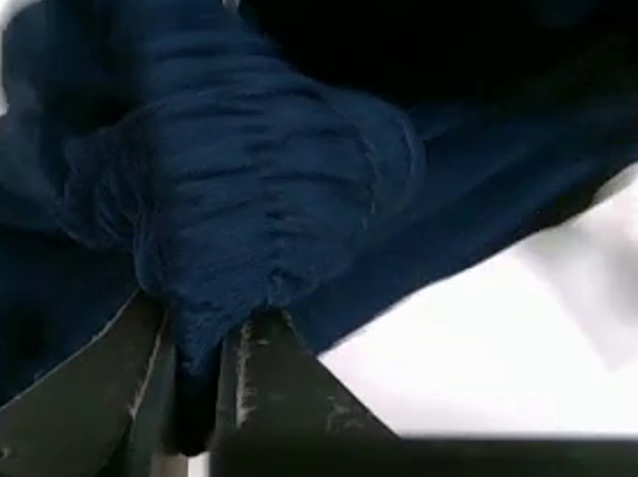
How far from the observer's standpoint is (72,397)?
0.089 meters

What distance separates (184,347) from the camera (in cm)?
11.5

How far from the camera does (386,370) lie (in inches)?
25.74

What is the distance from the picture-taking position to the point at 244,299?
12.2cm

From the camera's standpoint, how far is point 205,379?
0.374 ft

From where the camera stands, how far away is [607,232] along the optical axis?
78.9 cm

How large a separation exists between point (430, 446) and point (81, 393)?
2.45 inches

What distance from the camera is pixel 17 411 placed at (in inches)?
3.38

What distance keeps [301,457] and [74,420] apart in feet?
0.176

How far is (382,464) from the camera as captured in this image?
35 millimetres

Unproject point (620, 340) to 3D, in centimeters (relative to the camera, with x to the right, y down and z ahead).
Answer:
(24.9, 8.4, 77.6)

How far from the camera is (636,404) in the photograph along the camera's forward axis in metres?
0.775

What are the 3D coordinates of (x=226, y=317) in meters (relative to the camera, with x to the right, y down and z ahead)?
(-0.012, 0.010, 0.118)

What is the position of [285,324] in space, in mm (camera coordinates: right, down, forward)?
(-4, 11, 114)
